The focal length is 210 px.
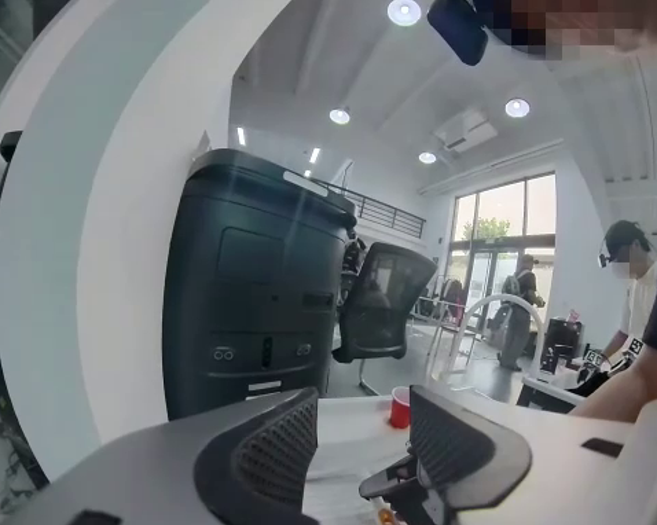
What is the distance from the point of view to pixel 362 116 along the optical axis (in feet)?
16.414

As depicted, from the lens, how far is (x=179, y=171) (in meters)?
0.345

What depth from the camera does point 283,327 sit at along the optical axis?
56.7cm

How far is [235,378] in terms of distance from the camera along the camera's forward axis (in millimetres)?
486

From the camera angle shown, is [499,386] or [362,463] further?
[499,386]

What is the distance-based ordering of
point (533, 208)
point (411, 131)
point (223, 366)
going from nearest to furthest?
point (223, 366) < point (533, 208) < point (411, 131)

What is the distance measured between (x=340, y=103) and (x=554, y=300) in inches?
260.92

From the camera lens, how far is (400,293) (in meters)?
1.043

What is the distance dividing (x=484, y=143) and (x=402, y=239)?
12.074ft

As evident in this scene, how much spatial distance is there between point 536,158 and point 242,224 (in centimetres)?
598.7

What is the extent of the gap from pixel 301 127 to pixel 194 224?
6339 millimetres

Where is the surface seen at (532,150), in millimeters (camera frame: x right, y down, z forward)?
(4301, -2639, 3011)

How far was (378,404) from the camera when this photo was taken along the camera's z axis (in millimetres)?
420

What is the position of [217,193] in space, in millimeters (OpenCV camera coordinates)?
(-266, -167, 474)

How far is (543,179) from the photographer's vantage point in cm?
313.1

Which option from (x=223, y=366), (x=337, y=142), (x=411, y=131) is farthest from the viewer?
(x=337, y=142)

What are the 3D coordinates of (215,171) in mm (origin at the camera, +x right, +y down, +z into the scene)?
(-273, -220, 464)

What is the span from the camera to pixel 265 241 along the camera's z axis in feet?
1.750

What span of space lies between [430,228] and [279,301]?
22.270 feet

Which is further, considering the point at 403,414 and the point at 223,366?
the point at 223,366

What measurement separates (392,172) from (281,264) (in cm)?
677.2

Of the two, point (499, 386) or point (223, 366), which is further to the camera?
point (499, 386)

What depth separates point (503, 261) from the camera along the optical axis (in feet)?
12.889
